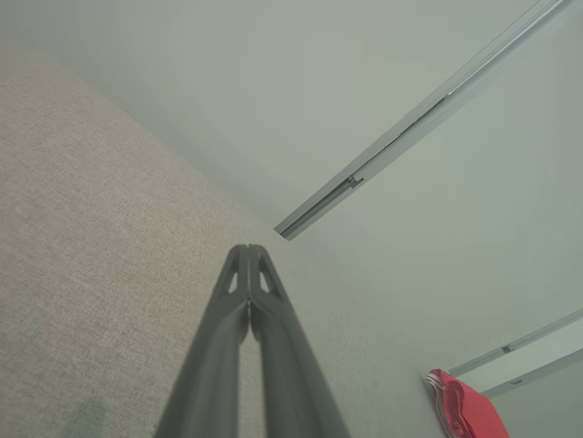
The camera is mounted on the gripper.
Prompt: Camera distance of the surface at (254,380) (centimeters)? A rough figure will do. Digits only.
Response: 23

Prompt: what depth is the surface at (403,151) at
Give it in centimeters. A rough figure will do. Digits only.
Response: 75

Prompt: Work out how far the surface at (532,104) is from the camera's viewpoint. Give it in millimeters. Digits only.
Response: 711

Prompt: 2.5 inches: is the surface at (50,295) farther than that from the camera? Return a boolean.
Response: true

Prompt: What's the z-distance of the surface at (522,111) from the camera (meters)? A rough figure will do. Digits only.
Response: 0.72

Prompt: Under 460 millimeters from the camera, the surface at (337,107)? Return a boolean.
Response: false

